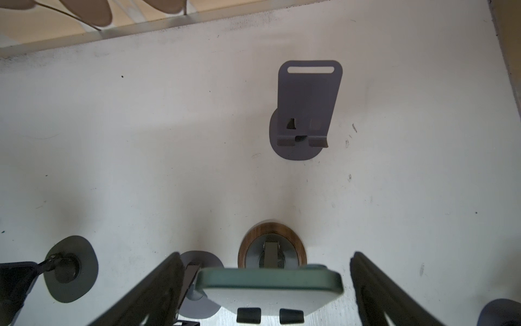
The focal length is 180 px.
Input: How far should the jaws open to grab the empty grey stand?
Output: Something like 5.8 cm.
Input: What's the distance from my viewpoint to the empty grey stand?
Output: It's about 18.5 cm away.
